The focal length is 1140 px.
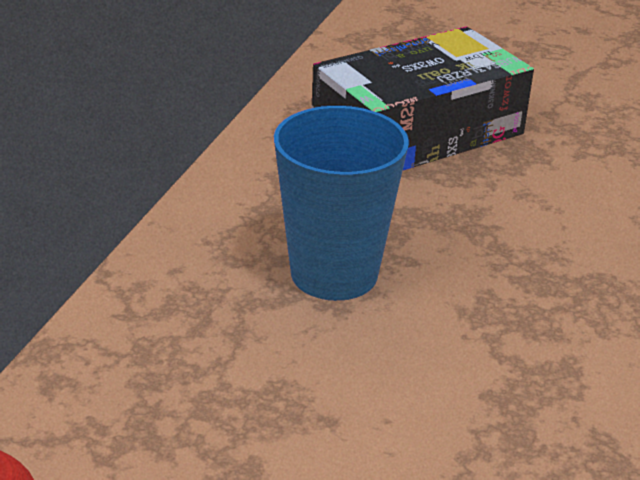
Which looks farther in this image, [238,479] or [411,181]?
[411,181]

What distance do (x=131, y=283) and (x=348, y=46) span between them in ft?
1.38

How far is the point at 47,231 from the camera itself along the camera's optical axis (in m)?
2.17

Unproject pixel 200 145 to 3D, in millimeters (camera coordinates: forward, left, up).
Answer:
(2442, 255, 202)

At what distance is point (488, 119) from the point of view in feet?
3.15

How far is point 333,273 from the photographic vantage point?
77.7 cm

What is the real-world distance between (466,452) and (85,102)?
2044mm

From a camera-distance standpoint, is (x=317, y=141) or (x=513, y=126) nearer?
(x=317, y=141)

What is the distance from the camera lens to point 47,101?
8.456ft

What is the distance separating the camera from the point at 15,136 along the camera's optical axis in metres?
2.45

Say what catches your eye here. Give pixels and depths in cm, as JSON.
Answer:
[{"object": "box", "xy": [434, 91], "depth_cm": 91.6}]

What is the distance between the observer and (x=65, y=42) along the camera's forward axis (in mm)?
2824

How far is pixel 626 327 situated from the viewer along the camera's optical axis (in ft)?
2.56

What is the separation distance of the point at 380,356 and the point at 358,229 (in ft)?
0.28

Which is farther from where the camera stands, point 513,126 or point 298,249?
point 513,126

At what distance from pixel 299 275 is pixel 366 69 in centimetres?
22.9

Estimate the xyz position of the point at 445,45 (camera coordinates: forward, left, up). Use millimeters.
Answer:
(985, -108, 168)

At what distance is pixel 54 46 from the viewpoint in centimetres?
280.4
